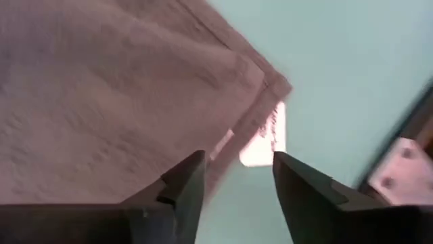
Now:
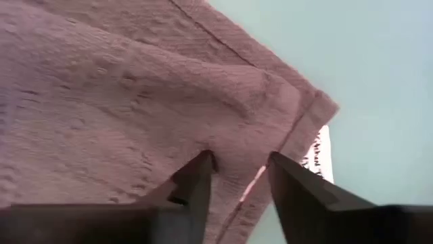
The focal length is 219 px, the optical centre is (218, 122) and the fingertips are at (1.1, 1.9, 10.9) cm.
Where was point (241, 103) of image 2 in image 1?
[216, 77]
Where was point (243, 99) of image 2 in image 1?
[218, 74]
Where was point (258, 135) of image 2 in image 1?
[227, 104]
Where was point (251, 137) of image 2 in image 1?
[222, 105]
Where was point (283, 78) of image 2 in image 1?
[252, 61]
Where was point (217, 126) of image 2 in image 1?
[195, 94]
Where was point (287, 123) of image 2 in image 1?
[251, 96]
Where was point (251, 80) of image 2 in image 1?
[225, 59]
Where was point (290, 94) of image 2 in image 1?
[256, 73]
